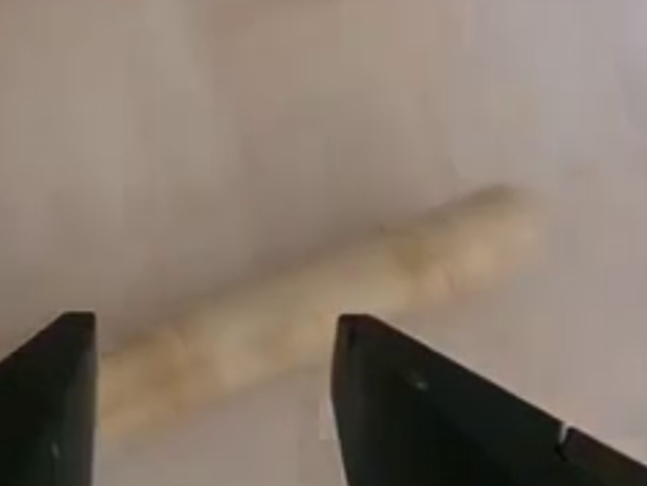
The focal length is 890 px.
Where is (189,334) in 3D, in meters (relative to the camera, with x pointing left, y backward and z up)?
(0.027, -0.179, -0.018)

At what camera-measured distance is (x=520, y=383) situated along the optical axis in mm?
209

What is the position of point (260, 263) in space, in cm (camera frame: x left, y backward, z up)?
(1.4, -18.8, -0.4)

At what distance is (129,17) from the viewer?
0.588 feet

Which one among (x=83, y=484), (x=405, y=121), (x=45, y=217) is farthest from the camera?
(x=405, y=121)

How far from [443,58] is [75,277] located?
0.309 ft

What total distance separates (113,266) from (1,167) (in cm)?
3.0

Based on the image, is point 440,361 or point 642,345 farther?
point 642,345

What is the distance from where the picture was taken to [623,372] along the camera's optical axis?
0.713 feet

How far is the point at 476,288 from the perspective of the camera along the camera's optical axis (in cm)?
20.4

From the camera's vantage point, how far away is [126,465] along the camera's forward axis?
17.9 centimetres

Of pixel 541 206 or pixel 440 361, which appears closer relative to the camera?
pixel 440 361

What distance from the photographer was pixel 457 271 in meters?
0.200

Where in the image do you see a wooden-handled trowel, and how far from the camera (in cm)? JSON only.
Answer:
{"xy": [342, 282], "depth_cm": 18.9}

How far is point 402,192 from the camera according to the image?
0.200 meters

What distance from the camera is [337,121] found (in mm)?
195

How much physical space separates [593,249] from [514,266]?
0.066 feet

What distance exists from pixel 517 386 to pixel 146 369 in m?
0.084
